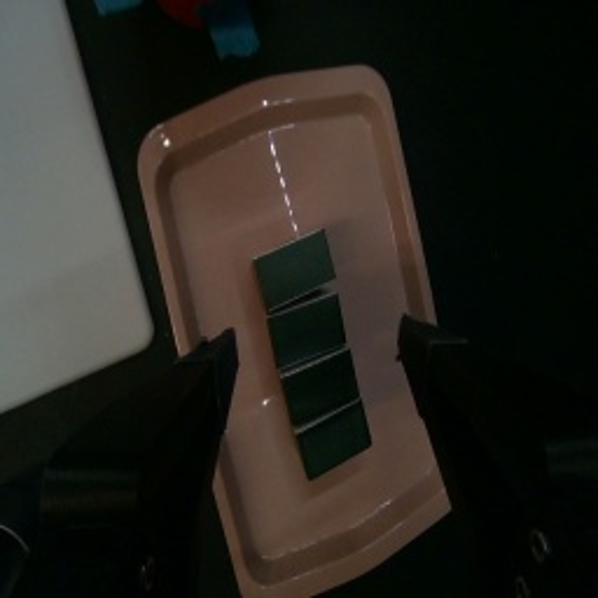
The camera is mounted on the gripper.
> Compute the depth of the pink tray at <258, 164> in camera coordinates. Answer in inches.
8.6 in.
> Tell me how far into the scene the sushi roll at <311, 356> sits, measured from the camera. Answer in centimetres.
I'd say 20.0 cm.
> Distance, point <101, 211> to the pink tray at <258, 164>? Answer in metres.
My estimate is 0.089 m.
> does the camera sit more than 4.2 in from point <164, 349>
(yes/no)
Yes
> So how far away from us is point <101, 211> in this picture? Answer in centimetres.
Around 19.9 cm.
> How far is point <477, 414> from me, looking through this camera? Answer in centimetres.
The camera is 9.4 cm from point <477, 414>.
